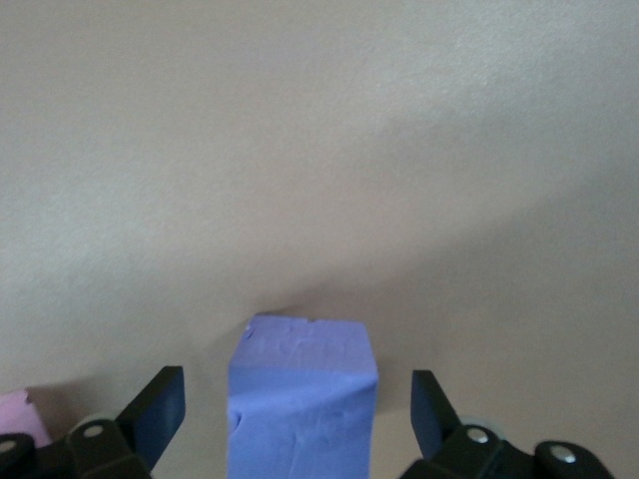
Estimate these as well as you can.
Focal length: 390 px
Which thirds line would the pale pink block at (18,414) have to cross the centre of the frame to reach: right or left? Right
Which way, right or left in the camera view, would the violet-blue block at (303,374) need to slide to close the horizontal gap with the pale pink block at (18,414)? Left
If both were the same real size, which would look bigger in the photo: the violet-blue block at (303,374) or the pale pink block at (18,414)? The violet-blue block
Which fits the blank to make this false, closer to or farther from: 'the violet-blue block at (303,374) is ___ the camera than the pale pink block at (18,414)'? Farther from
